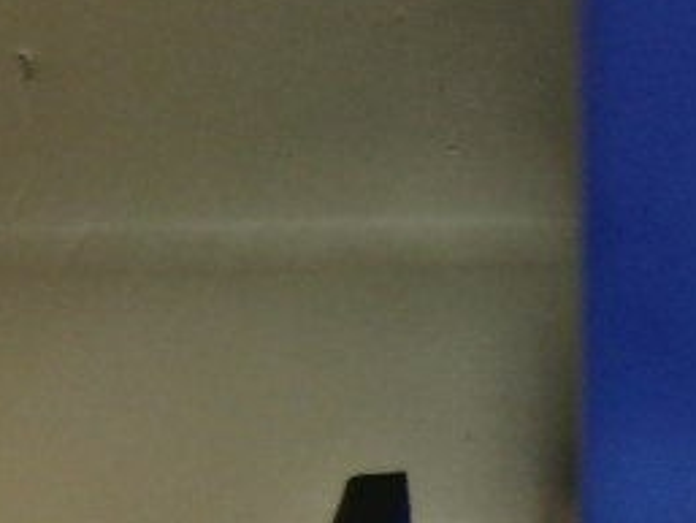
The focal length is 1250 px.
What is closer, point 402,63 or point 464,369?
point 402,63

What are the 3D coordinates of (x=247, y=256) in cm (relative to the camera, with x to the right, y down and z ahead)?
(-1.8, -0.1, 23.5)

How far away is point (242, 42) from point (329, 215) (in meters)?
0.035

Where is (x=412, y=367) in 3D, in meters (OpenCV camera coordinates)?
(0.013, 0.020, 0.243)

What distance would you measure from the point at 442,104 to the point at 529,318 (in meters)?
0.045

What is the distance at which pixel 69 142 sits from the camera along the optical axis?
0.229 meters

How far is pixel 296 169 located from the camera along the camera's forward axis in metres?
0.226

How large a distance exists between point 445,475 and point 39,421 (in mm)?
79

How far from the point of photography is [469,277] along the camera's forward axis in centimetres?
23.2

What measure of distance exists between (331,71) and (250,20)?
0.053 ft

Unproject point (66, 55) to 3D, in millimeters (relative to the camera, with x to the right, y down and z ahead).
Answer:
(-47, -35, 221)

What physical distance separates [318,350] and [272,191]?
0.034m

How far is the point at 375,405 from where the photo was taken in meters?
0.248

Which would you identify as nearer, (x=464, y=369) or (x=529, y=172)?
(x=529, y=172)

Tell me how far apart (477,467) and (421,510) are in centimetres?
1.5

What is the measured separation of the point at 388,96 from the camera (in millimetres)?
217

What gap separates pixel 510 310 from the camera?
0.768 feet

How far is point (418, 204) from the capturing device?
22.6 cm

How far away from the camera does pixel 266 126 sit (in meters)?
0.223

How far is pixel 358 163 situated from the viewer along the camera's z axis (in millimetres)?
224
